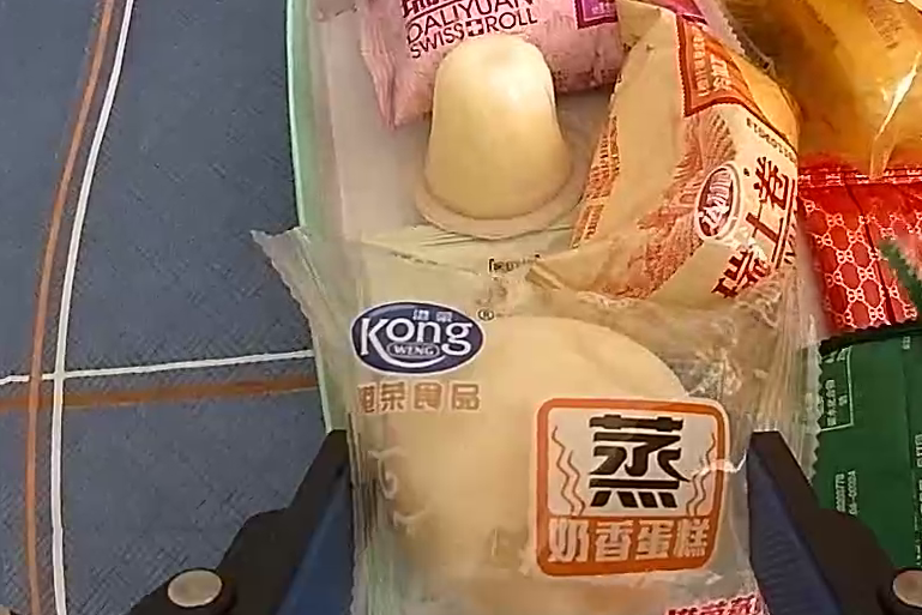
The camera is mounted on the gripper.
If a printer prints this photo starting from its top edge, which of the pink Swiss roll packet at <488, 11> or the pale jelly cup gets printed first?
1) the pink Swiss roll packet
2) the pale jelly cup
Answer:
1) the pink Swiss roll packet
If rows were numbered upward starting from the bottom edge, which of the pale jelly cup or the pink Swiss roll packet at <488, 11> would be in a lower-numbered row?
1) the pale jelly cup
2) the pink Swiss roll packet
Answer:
1) the pale jelly cup
